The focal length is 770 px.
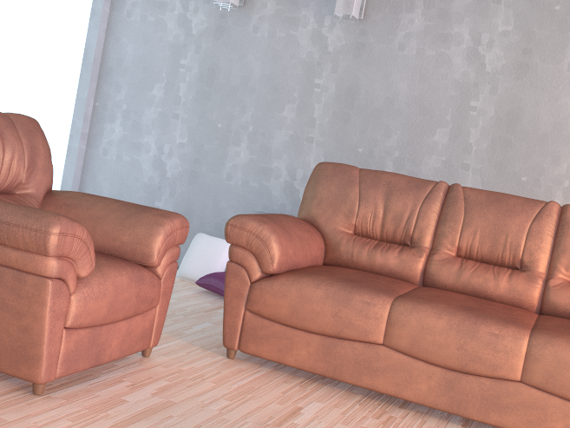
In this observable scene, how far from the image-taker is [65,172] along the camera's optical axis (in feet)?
19.1

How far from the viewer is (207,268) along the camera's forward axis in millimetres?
5087

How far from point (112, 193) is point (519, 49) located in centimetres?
306

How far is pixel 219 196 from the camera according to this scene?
5.44m

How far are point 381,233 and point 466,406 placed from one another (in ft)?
3.66

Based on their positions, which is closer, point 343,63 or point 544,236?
point 544,236

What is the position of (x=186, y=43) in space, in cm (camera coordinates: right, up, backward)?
(-72, 123, -552)

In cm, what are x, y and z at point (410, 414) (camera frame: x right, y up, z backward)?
(52, -82, -319)

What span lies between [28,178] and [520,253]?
228 centimetres

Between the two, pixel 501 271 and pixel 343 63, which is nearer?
pixel 501 271

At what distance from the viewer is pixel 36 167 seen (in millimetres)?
3329

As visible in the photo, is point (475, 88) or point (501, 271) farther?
point (475, 88)

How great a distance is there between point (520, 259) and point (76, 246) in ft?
6.98

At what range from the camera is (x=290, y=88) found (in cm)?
523

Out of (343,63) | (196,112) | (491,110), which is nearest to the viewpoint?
(491,110)

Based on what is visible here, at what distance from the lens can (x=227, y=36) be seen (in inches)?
213

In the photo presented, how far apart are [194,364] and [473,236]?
1.48 meters

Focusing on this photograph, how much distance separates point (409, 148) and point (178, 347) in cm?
216

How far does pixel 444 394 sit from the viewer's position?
3130 mm

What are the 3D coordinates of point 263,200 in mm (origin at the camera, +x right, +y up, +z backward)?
(-150, 97, -5309)

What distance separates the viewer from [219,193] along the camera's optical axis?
5432 mm

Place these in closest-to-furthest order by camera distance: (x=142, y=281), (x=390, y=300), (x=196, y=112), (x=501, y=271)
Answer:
1. (x=142, y=281)
2. (x=390, y=300)
3. (x=501, y=271)
4. (x=196, y=112)

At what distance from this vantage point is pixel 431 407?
3.16 meters
